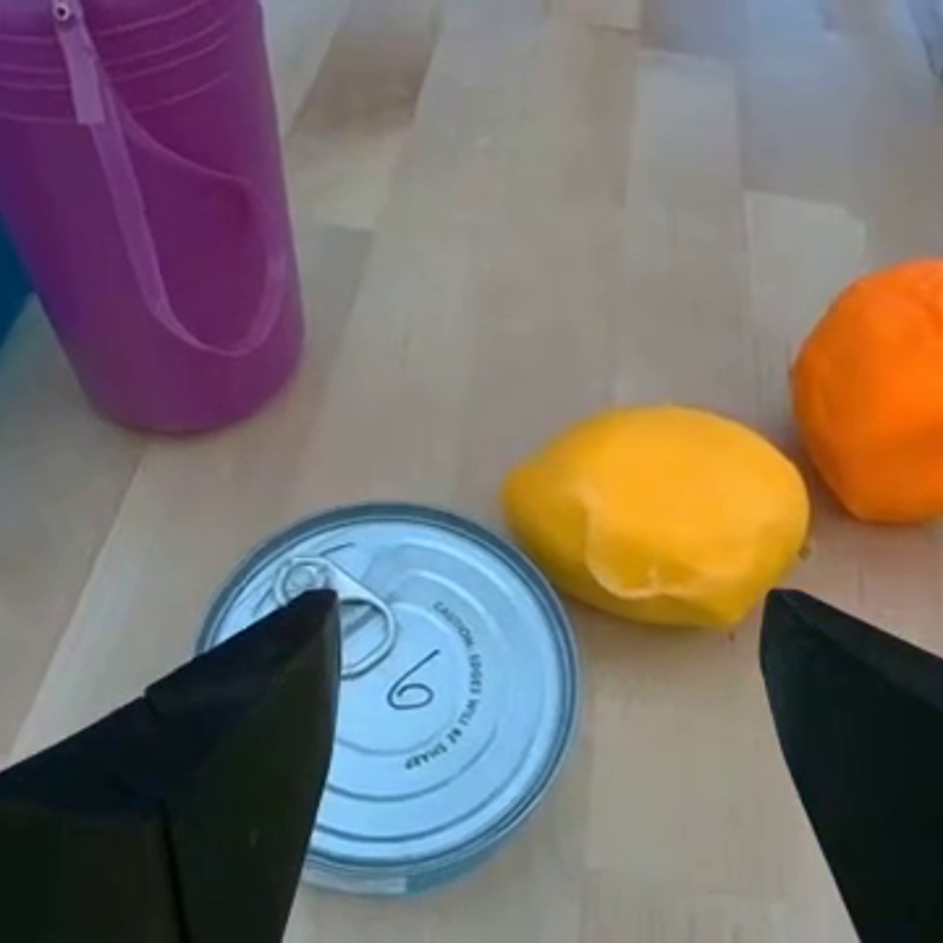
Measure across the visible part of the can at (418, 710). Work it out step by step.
Actual span ≈ 8.8 cm
Endpoints: (329, 513), (486, 858)
Span in the image = √((486 - 329)² + (858 - 513)²) = 379 px
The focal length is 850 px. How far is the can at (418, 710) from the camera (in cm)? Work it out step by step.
Distance = focal length · actual span / span in the image = 850 · 8.8 / 379 = 19.7 cm
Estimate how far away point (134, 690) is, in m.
0.214
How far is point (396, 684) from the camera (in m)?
0.185
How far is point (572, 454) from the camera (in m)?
0.215
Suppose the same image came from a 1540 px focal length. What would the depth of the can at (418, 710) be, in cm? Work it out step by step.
Distance = focal length · actual span / span in the image = 1540 · 8.8 / 379 = 35.8 cm
